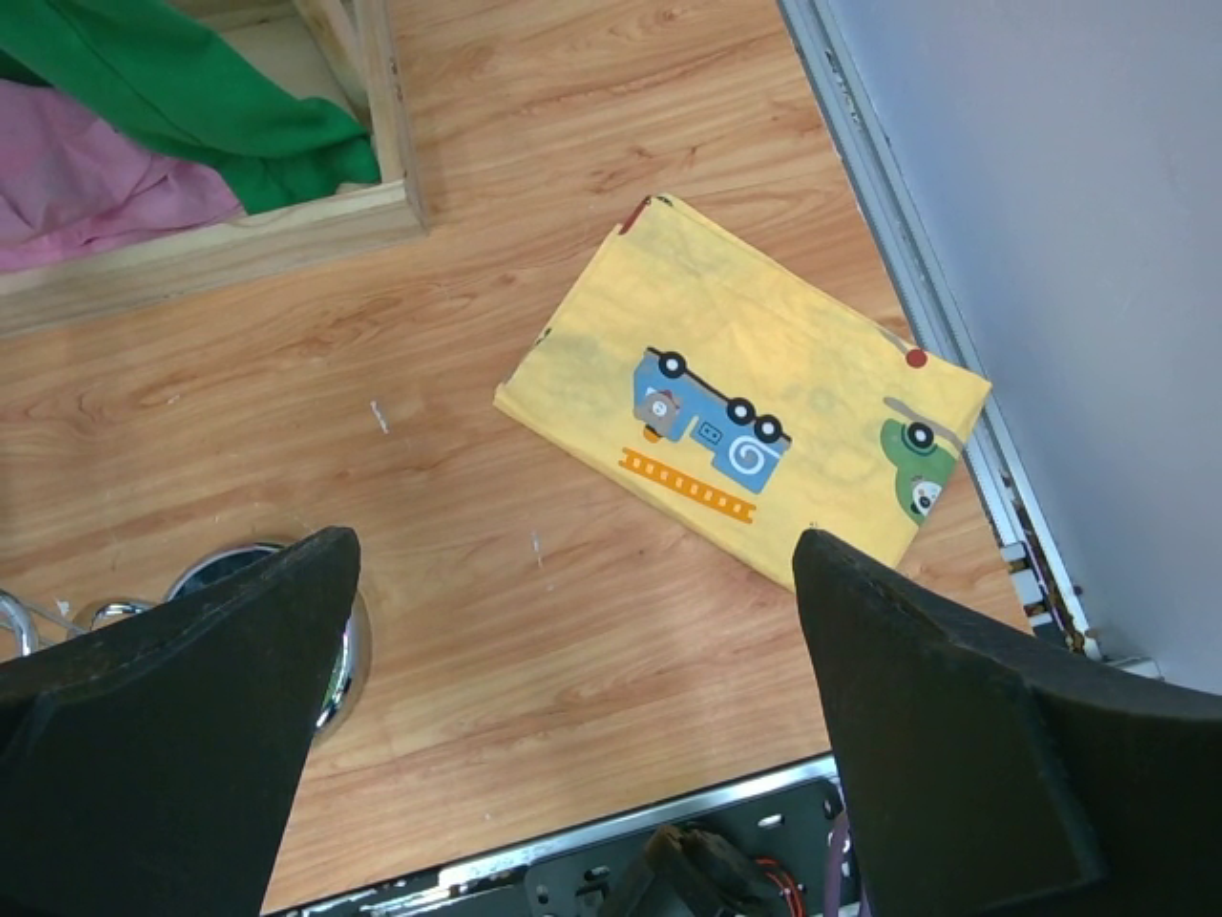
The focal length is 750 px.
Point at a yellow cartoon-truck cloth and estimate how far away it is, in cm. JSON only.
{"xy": [694, 371], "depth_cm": 50.4}
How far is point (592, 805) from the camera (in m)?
0.462
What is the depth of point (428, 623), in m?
0.493
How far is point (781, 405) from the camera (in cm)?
49.6
